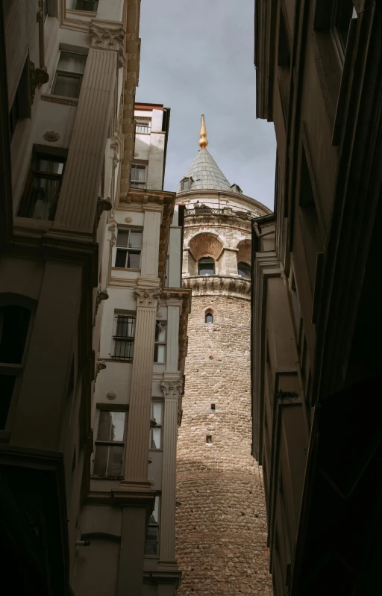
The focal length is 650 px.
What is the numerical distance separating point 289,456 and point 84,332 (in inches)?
188

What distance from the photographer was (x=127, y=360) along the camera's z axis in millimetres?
18766

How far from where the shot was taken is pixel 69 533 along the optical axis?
496 inches

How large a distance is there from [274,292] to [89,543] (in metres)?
7.16

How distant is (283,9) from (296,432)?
8.06 meters

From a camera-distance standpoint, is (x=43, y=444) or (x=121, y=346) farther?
(x=121, y=346)

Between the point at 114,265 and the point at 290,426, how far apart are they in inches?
389

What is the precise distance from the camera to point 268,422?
1878cm

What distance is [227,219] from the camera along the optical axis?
51844 millimetres

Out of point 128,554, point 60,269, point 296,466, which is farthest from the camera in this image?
point 128,554

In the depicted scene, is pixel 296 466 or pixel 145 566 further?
pixel 145 566

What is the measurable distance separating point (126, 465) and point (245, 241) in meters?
36.6

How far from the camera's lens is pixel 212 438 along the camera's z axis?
3791 cm

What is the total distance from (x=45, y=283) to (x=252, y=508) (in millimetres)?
27998

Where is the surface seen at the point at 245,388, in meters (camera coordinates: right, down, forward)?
(3.39, 5.69, 40.88)

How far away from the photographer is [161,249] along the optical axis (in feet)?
73.4

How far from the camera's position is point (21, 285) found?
9828mm

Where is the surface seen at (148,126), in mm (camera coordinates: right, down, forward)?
(-1809, -7221, 27484)

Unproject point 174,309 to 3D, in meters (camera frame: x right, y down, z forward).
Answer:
(-0.63, 0.43, 24.48)

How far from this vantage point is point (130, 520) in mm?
15273

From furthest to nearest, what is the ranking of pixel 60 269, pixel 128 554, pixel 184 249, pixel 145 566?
pixel 184 249 → pixel 145 566 → pixel 128 554 → pixel 60 269

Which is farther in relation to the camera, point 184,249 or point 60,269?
point 184,249

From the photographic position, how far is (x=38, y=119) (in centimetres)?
1255
